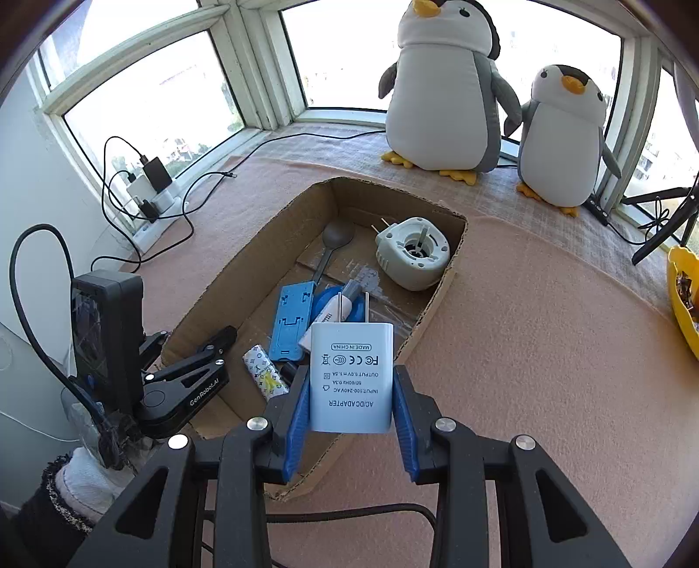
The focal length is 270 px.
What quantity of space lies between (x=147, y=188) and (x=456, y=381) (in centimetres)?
56.1

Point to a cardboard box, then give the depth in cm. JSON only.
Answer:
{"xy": [244, 262], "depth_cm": 24.2}

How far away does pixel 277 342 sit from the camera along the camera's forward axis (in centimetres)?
23.2

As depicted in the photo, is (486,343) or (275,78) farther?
(275,78)

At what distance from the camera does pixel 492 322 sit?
8.91 inches

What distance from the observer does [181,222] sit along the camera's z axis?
40.1 centimetres

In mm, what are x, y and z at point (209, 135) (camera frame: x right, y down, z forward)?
(-327, -387, 470)

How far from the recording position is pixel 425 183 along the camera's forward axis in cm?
34.2

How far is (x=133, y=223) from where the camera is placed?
0.37 m

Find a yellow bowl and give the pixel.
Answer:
[681,306]

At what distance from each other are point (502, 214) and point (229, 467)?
365mm

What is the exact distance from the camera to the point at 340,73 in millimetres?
416

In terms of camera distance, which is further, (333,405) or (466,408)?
(466,408)

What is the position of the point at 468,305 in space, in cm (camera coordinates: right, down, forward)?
(11.1, 0.2, 23.9)

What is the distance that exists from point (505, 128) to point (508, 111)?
0.108 feet

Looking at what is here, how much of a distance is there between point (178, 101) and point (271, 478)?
658 millimetres

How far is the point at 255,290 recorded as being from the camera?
0.27 m

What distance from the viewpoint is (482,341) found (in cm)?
22.0

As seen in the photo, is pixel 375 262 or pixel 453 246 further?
pixel 375 262

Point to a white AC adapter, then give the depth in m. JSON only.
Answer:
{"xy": [349, 375], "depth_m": 0.107}
